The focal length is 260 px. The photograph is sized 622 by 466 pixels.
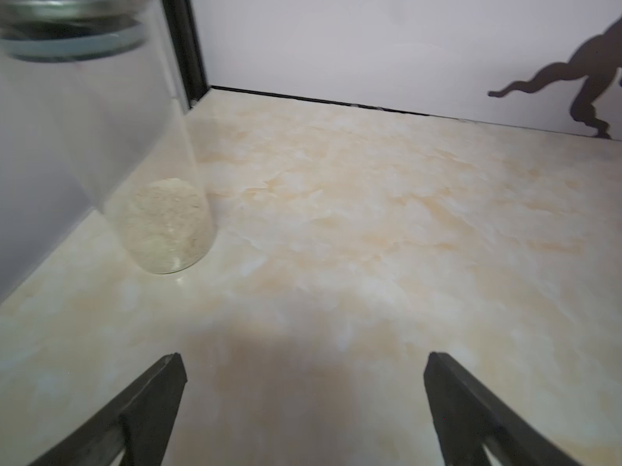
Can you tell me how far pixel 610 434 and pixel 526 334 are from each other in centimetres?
5.4

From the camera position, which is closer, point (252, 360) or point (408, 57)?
point (252, 360)

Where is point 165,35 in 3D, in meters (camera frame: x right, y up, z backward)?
(-0.201, 0.256, -0.344)

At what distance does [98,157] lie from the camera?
0.402 ft

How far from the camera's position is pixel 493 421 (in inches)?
2.65

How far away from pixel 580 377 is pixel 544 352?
2.0 centimetres

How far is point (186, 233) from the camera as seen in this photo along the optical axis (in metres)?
0.177

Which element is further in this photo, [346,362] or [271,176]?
[271,176]

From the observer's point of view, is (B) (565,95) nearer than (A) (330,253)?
No

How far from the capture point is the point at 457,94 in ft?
1.289

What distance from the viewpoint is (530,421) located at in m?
0.153

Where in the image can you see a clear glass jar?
[165, 225]

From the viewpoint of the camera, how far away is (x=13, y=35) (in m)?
0.086

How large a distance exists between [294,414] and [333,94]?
0.406m

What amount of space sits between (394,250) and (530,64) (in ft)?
1.164

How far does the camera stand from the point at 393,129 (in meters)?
0.349

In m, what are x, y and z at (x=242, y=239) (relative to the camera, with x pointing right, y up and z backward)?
(-0.056, -0.005, -0.211)

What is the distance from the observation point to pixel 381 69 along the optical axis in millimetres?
382
